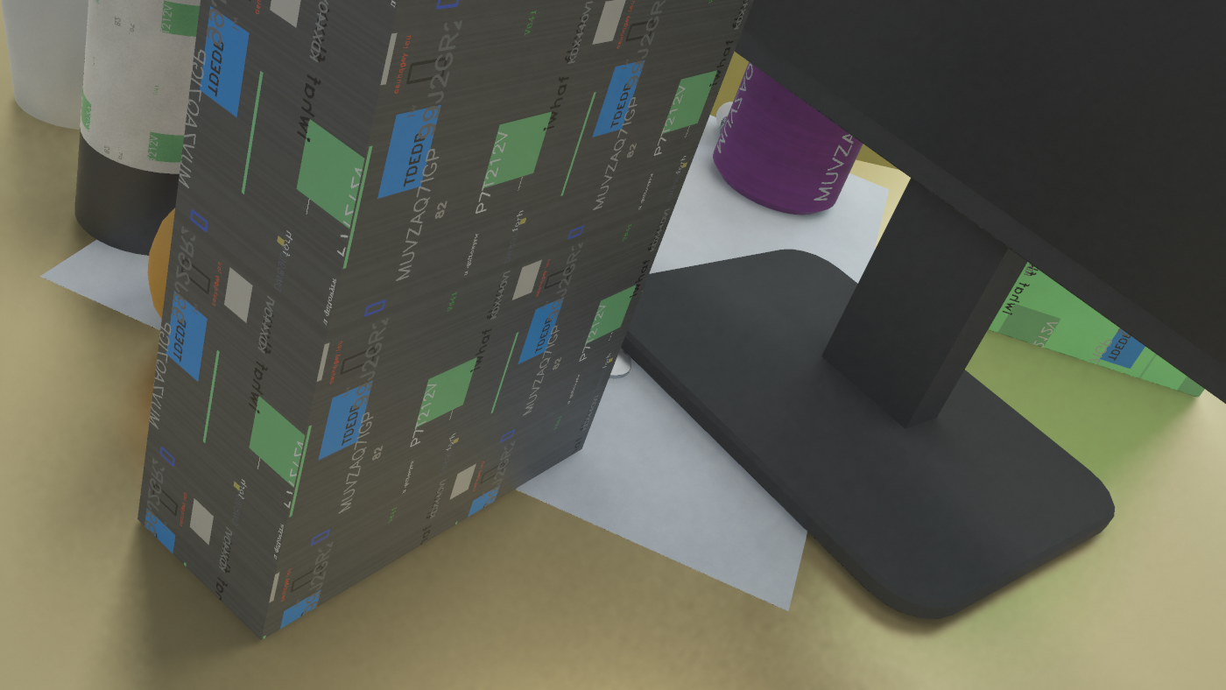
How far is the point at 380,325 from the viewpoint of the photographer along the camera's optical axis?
0.33 meters

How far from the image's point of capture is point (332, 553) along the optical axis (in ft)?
1.24

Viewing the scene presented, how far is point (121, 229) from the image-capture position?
0.50 meters

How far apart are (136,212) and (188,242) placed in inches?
7.23

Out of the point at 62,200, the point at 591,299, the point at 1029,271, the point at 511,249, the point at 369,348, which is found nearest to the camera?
the point at 369,348

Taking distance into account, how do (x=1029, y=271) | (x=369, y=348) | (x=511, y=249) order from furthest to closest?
1. (x=1029, y=271)
2. (x=511, y=249)
3. (x=369, y=348)

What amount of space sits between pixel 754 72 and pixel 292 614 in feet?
1.44

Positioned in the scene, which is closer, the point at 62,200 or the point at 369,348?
the point at 369,348

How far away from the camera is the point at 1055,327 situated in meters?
0.68

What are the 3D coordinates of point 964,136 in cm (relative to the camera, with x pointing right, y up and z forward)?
(14.3, 8.5, 50.0)

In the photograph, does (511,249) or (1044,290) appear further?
(1044,290)

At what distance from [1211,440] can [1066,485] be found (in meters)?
0.15

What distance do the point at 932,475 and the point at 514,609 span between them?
0.21 m

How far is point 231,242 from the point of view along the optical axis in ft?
1.05

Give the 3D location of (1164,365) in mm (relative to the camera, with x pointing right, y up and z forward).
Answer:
(308, -12, 688)

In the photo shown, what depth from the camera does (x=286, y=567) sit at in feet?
1.18

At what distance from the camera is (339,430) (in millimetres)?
339

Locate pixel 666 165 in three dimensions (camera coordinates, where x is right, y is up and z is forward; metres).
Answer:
(0.018, 0.059, 0.406)

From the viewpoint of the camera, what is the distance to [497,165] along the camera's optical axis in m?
0.33

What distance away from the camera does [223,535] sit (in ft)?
1.20

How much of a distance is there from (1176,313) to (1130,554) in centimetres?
15.1

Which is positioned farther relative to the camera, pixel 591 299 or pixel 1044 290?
pixel 1044 290

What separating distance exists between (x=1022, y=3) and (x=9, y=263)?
404 millimetres
